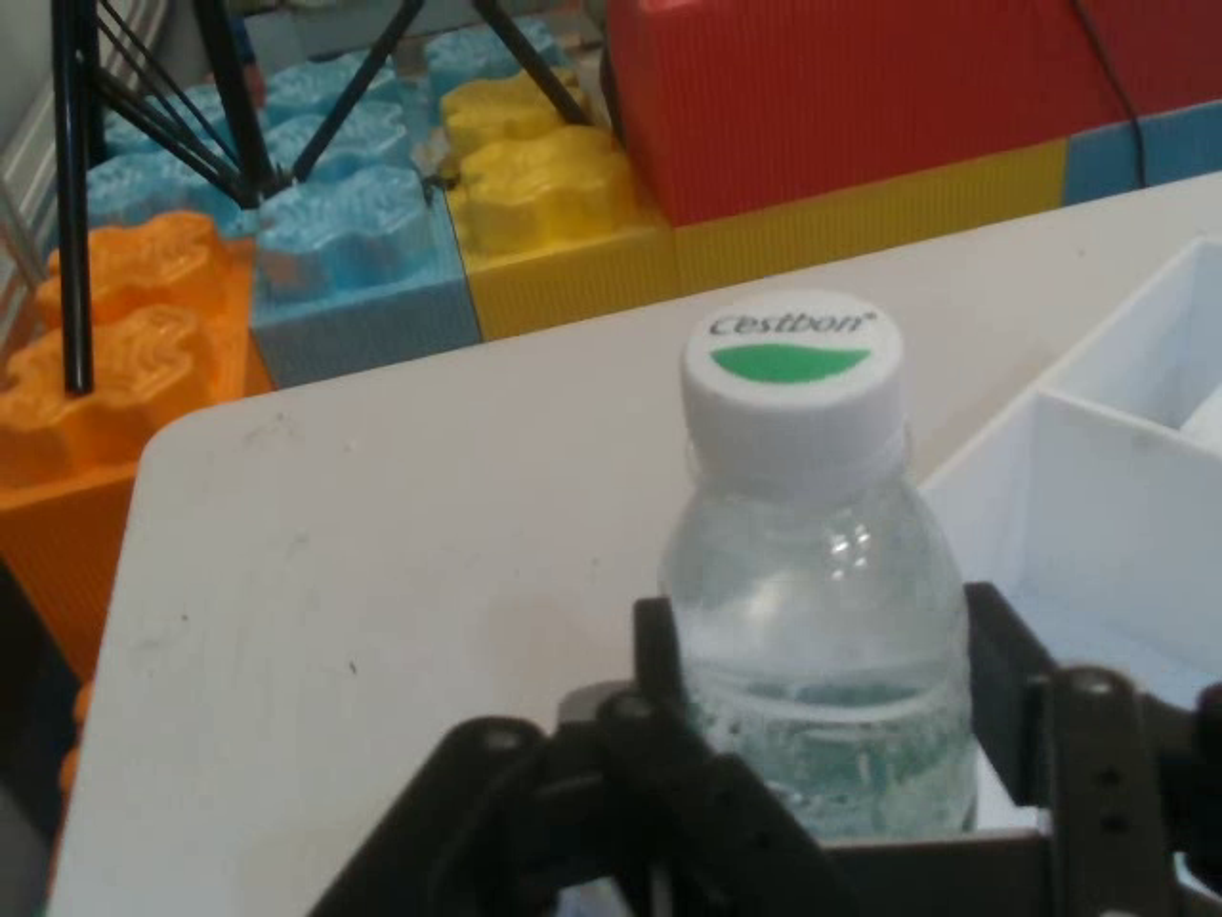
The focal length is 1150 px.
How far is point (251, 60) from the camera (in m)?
1.172
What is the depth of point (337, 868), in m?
0.319
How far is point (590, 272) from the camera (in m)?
0.797
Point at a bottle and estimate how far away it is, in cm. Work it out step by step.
Location: (812, 583)
Edge pixels: (672, 603), (944, 544)
Span in pixels = √((944 - 672)² + (603 - 544)²) = 278 px
Real span ≈ 4.2 cm
Distance = focal length × real span / span in pixels = 1150 × 4.2 / 278 = 17.4 cm
